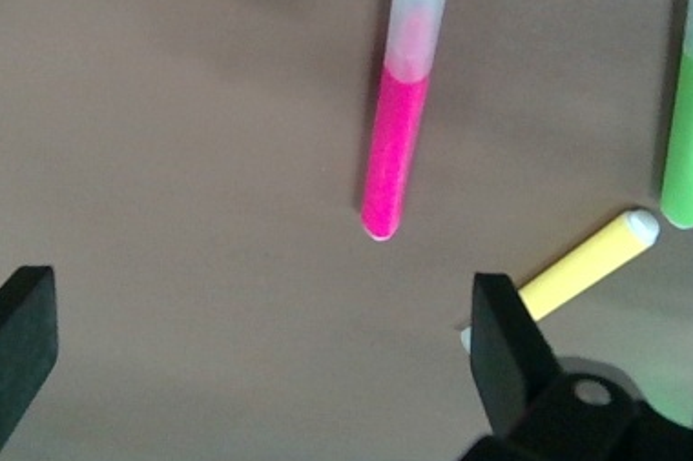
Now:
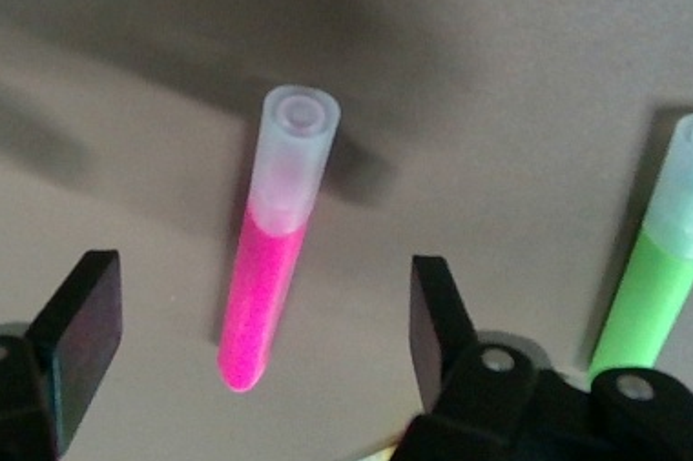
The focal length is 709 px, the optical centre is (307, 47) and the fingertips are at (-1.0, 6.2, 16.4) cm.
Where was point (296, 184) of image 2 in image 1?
[421, 37]
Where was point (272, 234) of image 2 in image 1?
[405, 82]
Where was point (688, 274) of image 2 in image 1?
out of view
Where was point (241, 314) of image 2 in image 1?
[382, 161]
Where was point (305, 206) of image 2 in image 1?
[429, 55]
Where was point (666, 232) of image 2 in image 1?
out of view
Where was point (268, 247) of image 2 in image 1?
[402, 93]
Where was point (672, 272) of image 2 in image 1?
out of view
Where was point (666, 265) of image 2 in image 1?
out of view
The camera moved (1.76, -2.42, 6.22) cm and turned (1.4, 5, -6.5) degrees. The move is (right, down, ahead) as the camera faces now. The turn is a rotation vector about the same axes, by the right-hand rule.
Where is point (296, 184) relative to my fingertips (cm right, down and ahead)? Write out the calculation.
In image 1: (421, 37)
Lens distortion: small
Corrected for the turn = (421, 37) rotated by (-1.4, -5, 6.5) degrees = (358, 64)
Parallax in y = 64 − 184 = -120 px
Pixels from centre = 64 − 47 = 17 px
Depth = (focal length × move down − pixels from centre × move ahead) ÷ parallax = (709 × (-2.42) − 17 × 6.22) ÷ (-120) = (-1715.78 − 105.74) ÷ (-120) = -1821.52 ÷ (-120) = 15.2 cm
Right of the camera = (x − centre x) × depth ÷ focal length = (296 − 307) × 15.2 ÷ 709 = -0.2 cm
Down from the camera = (y − centre y) × depth ÷ focal length = (184 − 47) × 15.2 ÷ 709 = 2.9 cm
Offset = (right, down, depth) − fingertips = (-0.2, 2.9, 15.2) − (-1.0, 6.2, 16.4) = (0.8, -3.3, -1.2) cm
Would closing now pinch that exact spot? no
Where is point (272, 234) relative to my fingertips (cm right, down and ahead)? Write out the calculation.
In image 1: (405, 82)
Lens distortion: small
Corrected for the turn = (405, 82) rotated by (-1.4, -5, 6.5) degrees = (337, 106)
Parallax in y = 106 − 234 = -128 px
Pixels from centre = 106 − 47 = 59 px
Depth = (focal length × move down − pixels from centre × move ahead) ÷ parallax = (709 × (-2.42) − 59 × 6.22) ÷ (-128) = (-1715.78 − 366.98) ÷ (-128) = -2082.76 ÷ (-128) = 16.3 cm
Right of the camera = (x − centre x) × depth ÷ focal length = (272 − 307) × 16.3 ÷ 709 = -0.8 cm
Down from the camera = (y − centre y) × depth ÷ focal length = (234 − 47) × 16.3 ÷ 709 = 4.3 cm
Offset = (right, down, depth) − fingertips = (-0.8, 4.3, 16.3) − (-1.0, 6.2, 16.4) = (0.2, -1.9, -0.1) cm
Would closing now pinch that exact spot? no
